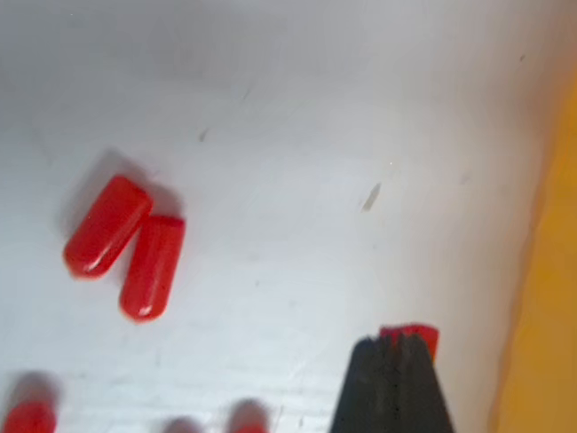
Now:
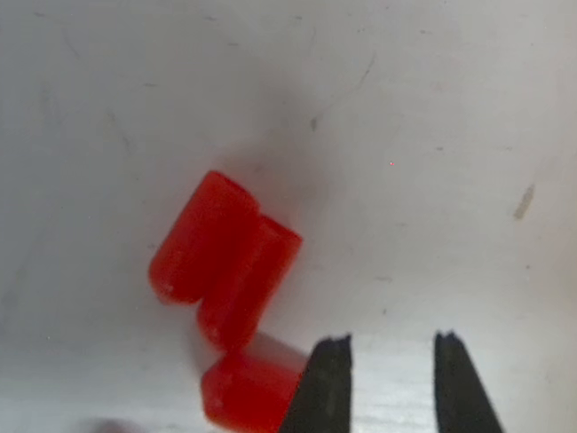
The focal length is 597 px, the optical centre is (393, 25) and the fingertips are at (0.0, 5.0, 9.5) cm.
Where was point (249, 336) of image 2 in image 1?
[144, 302]
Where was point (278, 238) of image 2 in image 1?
[170, 227]
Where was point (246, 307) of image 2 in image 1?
[142, 279]
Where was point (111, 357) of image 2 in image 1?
[35, 323]
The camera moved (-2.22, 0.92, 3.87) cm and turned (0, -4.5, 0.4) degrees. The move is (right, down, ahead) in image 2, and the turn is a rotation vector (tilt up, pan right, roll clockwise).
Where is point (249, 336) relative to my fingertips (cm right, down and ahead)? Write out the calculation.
Same point in image 1: (144, 302)
Lens distortion: small
Without the rotation = (144, 302) rotated by (0, 4.5, -0.4) degrees = (199, 296)
Shift in x = 199 - 249 = -50 px
Pixels from centre = 199 - 393 = -194 px
Depth = (focal length * move right - pixels from centre * move ahead) / shift = (597 * (-2.22) - (-194) * 3.87) / (-50) = (-1325.34 - (-750.78)) / (-50) = -574.56 / (-50) = 11.5 cm
Right of the camera: about -2.8 cm
Down from the camera: about 5.7 cm
From the fingertips = (right, down, depth) - fingertips = (-2.8, 5.7, 11.5) - (0.0, 5.0, 9.5) = (-2.8, 0.7, 2.0) cm
If I closed now, would that point be between the fingertips? no
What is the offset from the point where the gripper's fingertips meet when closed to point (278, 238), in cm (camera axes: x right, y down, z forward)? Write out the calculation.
Same point in image 1: (170, 227)
Lens distortion: small
Without the rotation = (170, 227) rotated by (0, 4.5, -0.4) degrees = (223, 223)
Shift in x = 223 - 278 = -55 px
Pixels from centre = 223 - 393 = -170 px
Depth = (focal length * move right - pixels from centre * move ahead) / shift = (597 * (-2.22) - (-170) * 3.87) / (-55) = (-1325.34 - (-657.9)) / (-55) = -667.44 / (-55) = 12.1 cm
Right of the camera: about -2.4 cm
Down from the camera: about 4.1 cm
From the fingertips = (right, down, depth) - fingertips = (-2.4, 4.1, 12.1) - (0.0, 5.0, 9.5) = (-2.4, -0.9, 2.6) cm
If I closed now, would that point be between the fingertips? no
